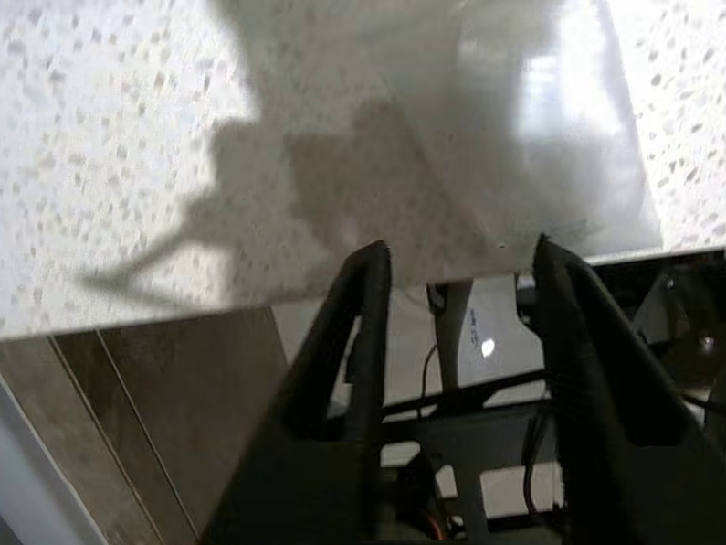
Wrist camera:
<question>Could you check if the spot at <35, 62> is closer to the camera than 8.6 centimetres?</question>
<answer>Nope.</answer>
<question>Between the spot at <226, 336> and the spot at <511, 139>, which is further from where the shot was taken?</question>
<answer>The spot at <226, 336>.</answer>
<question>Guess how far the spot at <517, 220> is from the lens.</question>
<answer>About 19.7 centimetres.</answer>
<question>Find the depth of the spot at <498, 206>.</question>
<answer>About 19.5 centimetres.</answer>
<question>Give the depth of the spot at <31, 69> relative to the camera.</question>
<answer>About 18.4 centimetres.</answer>
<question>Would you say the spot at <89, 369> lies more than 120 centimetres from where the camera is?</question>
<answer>Nope.</answer>
